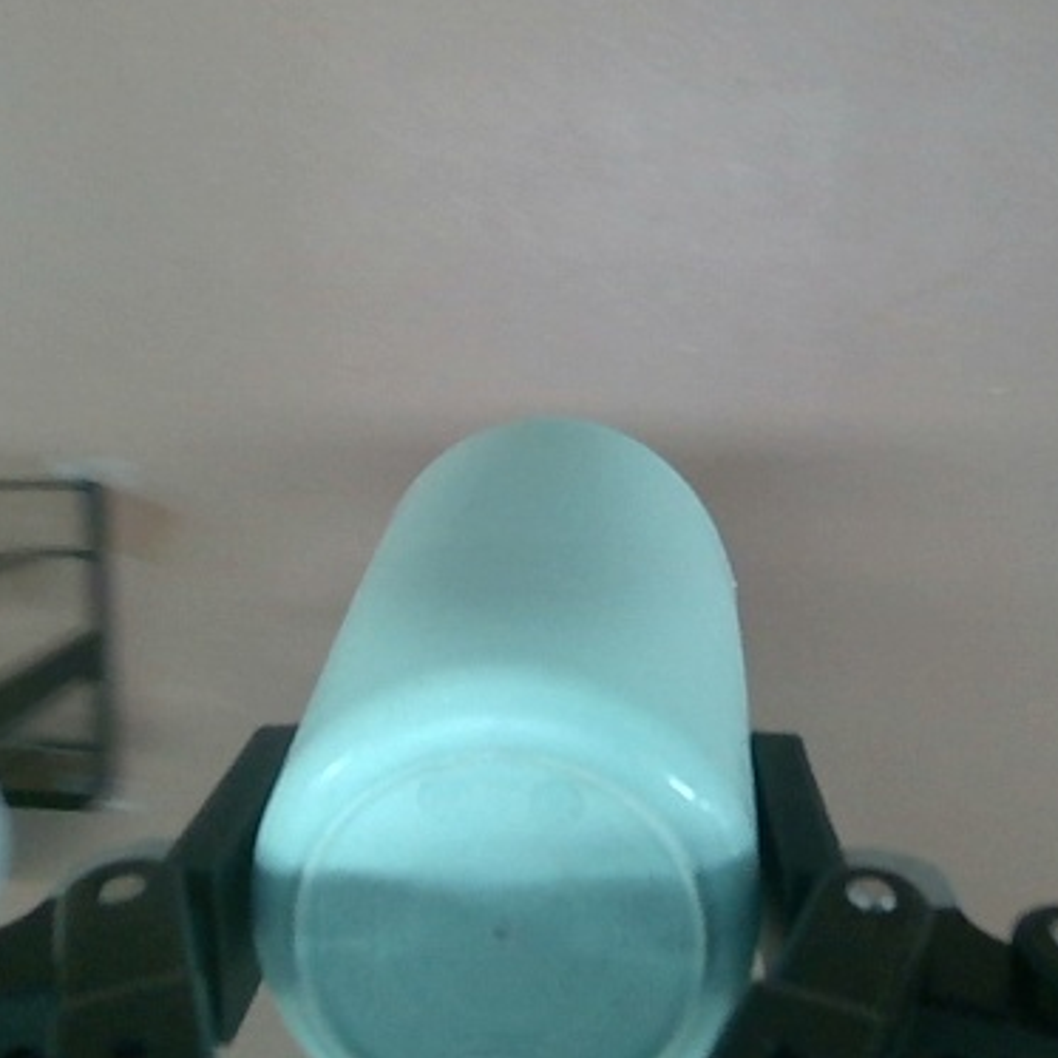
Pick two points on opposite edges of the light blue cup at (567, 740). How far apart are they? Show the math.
Actual size ≈ 5.3 cm
Endpoints: (296, 740), (747, 740)
Size in the image = 747 - 296 = 451 px
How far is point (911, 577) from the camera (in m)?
0.421
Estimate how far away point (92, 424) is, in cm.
42.9
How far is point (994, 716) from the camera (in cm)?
42.5
